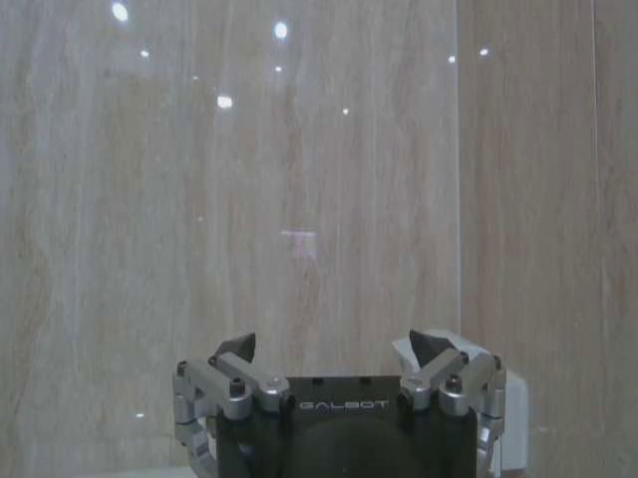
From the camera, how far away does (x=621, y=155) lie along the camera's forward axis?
0.314 meters

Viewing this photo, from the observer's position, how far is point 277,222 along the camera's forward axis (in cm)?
54.7

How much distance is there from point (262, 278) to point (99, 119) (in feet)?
1.047

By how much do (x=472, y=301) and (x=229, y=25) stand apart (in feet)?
1.814

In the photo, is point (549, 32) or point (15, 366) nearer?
point (549, 32)

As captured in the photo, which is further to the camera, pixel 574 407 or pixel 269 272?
pixel 269 272

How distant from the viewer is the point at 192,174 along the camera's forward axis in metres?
0.529

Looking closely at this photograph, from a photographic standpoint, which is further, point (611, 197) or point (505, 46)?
point (505, 46)

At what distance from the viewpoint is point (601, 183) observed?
33.4cm

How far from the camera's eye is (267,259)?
1.762ft

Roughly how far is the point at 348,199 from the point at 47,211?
1.563 feet

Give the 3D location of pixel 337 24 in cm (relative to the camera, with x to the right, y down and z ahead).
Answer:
(2.9, -31.5, 61.1)

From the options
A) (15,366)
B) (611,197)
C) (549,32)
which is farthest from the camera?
(15,366)

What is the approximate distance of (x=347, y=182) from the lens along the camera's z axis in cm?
57.2

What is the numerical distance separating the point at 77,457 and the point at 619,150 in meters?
0.742

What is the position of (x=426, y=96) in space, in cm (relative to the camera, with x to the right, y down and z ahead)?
(19.8, -21.3, 61.3)

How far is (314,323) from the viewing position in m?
0.535

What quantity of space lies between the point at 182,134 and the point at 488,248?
0.515m

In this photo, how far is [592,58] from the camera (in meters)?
0.346

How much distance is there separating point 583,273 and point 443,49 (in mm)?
423

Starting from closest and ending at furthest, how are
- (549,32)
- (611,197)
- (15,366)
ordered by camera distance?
(611,197) < (549,32) < (15,366)

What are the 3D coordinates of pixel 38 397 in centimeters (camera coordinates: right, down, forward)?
(-42.2, 17.1, 47.3)

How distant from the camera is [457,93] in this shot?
2.002 ft
